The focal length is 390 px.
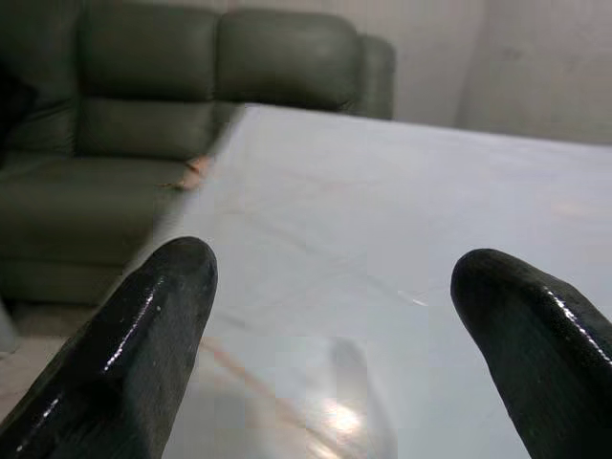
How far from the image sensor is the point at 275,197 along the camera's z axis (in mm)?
370

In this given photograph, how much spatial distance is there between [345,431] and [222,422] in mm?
50

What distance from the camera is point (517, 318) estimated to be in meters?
0.07

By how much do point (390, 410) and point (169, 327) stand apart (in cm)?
13.1

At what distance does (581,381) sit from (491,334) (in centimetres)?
2.5

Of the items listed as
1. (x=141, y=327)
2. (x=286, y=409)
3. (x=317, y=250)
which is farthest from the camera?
(x=317, y=250)

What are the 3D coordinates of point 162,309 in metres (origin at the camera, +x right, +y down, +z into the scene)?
(-0.026, 0.014, 0.068)

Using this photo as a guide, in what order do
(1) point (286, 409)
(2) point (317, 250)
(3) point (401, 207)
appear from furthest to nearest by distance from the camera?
(3) point (401, 207) → (2) point (317, 250) → (1) point (286, 409)

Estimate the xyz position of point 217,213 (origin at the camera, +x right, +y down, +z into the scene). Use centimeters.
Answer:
(-7.8, -1.2, 32.3)

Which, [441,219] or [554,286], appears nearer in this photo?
[554,286]

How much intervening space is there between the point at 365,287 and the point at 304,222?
0.313 ft

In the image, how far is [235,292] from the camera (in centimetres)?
23.1

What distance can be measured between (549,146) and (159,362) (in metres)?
0.82

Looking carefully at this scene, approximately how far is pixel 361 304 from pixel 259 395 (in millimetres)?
89

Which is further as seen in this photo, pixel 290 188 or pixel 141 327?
pixel 290 188

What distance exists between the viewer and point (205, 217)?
31.5 cm

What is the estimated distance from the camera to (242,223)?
31.4 centimetres

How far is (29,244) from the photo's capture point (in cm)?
95.1

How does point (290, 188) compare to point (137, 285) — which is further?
point (290, 188)

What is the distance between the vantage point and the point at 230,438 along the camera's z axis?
0.15 meters

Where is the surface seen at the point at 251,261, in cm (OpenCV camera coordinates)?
(-4.0, 2.3, 26.4)

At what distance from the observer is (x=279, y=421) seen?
159mm

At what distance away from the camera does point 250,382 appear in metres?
0.17
